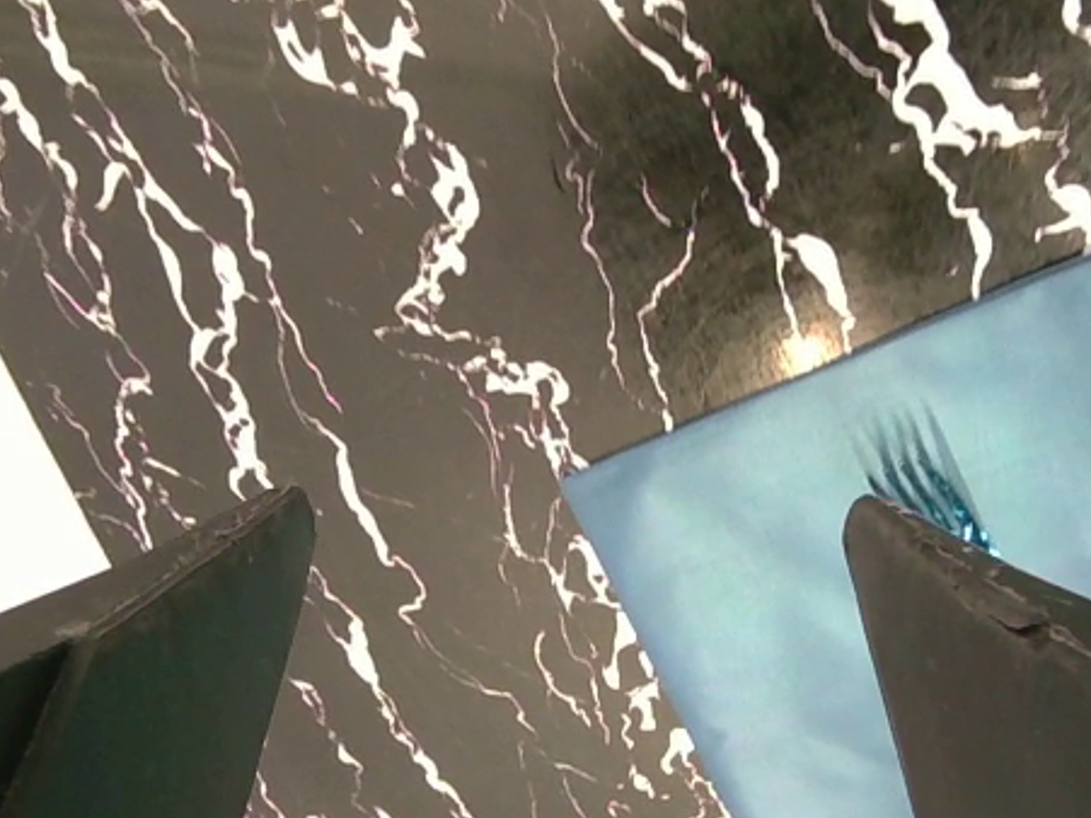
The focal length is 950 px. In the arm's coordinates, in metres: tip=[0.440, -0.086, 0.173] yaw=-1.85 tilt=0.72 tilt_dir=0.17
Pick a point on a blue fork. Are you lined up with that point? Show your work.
Blue fork: pixel (913, 473)
Going straight down, the gripper lands at: (765, 345)
Offset right in the image ≈ 0.047 m
Offset up in the image ≈ -0.036 m
Image right, in the arm's axes = (cos(yaw), sin(yaw)) = (cos(-1.85), sin(-1.85)) = (-0.276, -0.961)
Image up, in the arm's axes = (-sin(yaw), cos(yaw)) = (0.961, -0.276)
Move = offset right * image right + offset up * image up = 0.047 * (-0.276, -0.961) + (-0.036) * (0.961, -0.276) = (-0.048, -0.035) m
New position = tip + move = (0.440, -0.086) + (-0.048, -0.035) = (0.392, -0.121) m
Distance to move = sqrt((-0.048)^2 + (-0.035)^2) = 0.059 m
Lined up (within 0.02 m)? 0.059 >= 0.02, so no
